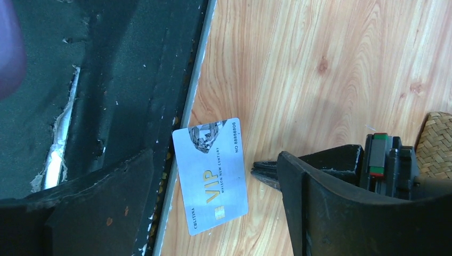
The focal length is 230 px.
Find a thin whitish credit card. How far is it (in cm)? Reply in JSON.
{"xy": [208, 143], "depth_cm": 17.3}
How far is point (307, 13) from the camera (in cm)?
19.5
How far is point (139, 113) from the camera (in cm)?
14.8
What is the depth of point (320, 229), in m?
0.081
